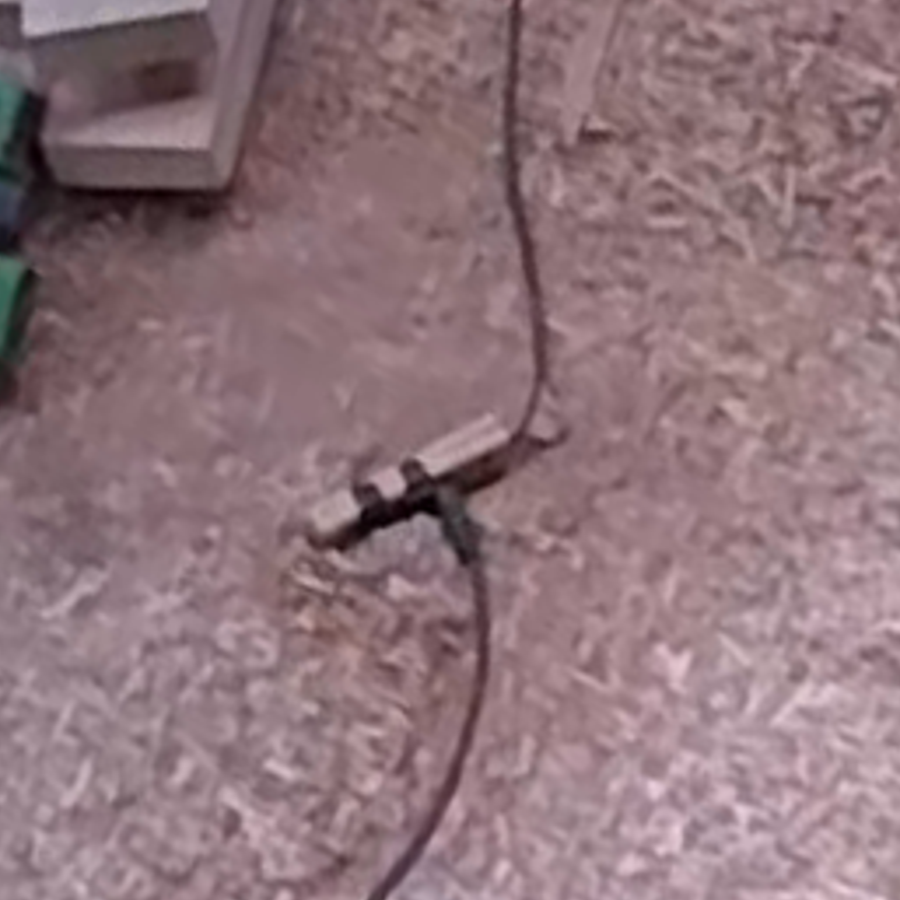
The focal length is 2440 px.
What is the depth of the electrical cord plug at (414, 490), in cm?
165.6
